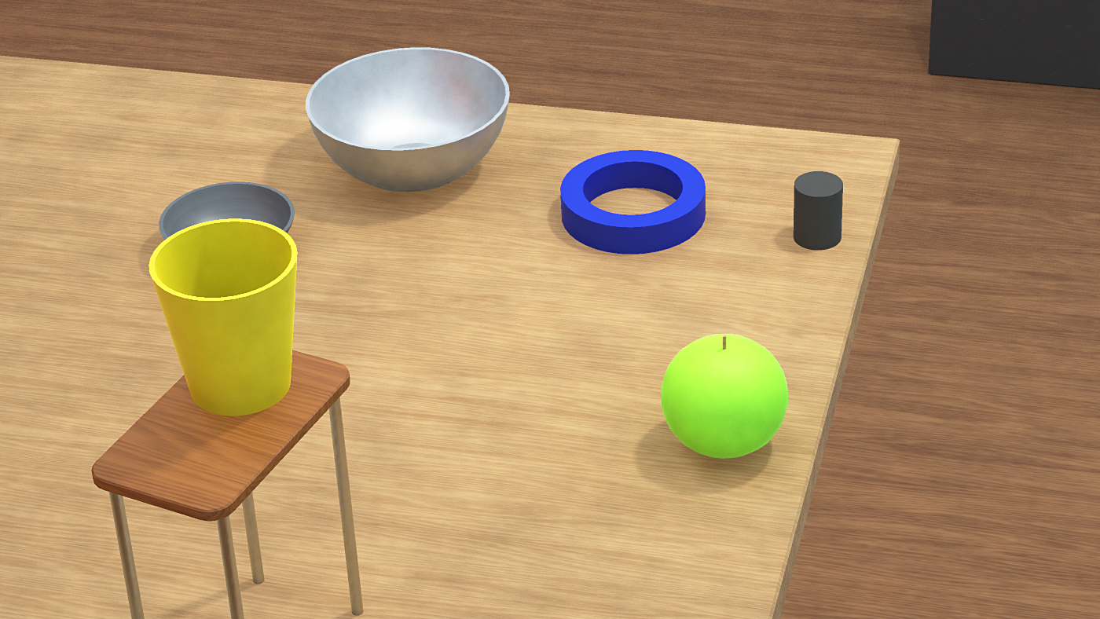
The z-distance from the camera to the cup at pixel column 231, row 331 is 4.6 ft.
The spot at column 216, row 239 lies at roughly 4.8 ft from the camera.
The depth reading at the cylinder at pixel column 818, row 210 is 6.1 ft.
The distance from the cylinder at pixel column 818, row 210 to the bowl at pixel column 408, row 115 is 1.2 ft.
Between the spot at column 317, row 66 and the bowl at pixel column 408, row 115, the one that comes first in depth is the bowl at pixel column 408, row 115.
